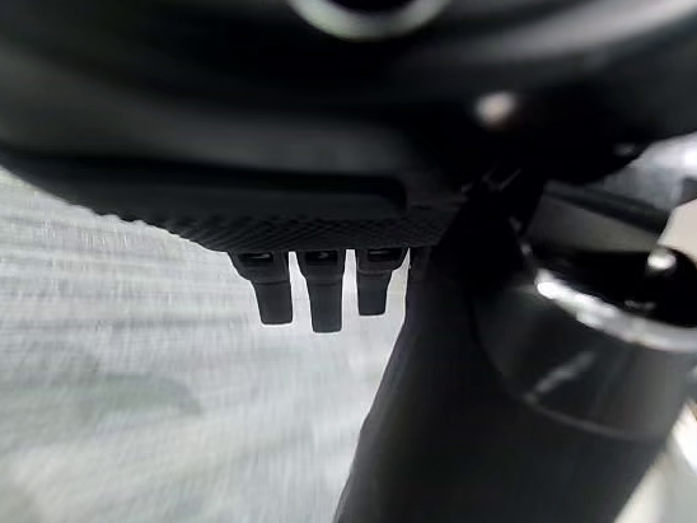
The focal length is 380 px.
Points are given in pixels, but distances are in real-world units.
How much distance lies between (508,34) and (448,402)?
2.06 inches

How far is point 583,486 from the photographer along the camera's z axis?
0.188 feet

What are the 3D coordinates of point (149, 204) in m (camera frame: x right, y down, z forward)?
(-0.034, -0.010, 0.067)

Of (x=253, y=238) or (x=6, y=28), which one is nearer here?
(x=6, y=28)

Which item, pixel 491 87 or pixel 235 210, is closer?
pixel 491 87

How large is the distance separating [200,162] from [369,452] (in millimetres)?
64

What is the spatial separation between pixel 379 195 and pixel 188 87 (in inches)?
1.22

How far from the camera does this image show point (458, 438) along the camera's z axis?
0.202 feet

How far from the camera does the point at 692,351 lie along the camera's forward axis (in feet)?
0.17

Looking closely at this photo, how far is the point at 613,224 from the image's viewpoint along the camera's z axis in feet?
0.20

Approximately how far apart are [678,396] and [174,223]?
90mm

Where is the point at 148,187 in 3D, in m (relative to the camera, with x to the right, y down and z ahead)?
(-0.032, -0.012, 0.063)

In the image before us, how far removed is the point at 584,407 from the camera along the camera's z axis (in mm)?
53

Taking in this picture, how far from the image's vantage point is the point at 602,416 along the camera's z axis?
53mm

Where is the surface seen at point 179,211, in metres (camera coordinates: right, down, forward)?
(-0.030, -0.009, 0.070)

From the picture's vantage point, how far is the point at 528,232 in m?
0.06

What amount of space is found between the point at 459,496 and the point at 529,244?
4.4 centimetres

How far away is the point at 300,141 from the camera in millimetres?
56

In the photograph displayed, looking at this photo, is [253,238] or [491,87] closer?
[491,87]

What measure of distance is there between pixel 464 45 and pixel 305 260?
7.4cm

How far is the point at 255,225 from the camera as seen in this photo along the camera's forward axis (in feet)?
0.26
